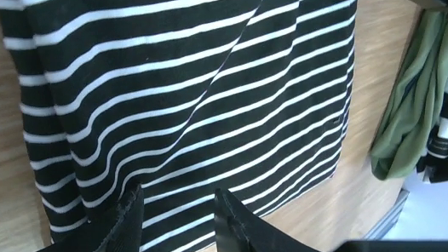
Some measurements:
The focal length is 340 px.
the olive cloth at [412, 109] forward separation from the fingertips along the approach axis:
16.7 cm
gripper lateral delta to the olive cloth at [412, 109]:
Right by 23.5 cm
